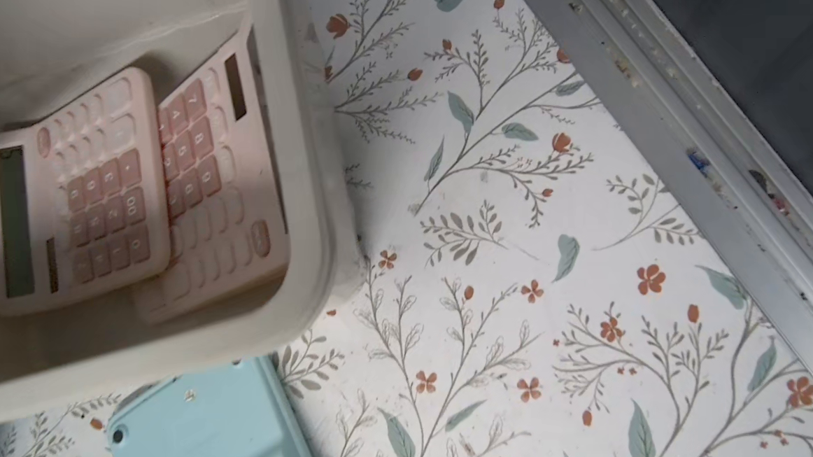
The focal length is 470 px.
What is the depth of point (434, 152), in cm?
30.8
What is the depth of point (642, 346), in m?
0.279
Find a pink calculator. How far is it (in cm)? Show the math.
Location: (71, 175)
Endpoints: (58, 111), (88, 298)
Span in the image = √((88 - 58)² + (298 - 111)²) = 189 px
Actual span ≈ 11.8 cm
Distance from the camera = focal length · actual span / span in the image = 470 · 11.8 / 189 = 29.3 cm
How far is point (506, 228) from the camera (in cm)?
29.7
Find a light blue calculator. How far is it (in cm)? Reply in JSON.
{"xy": [211, 455], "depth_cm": 29.1}
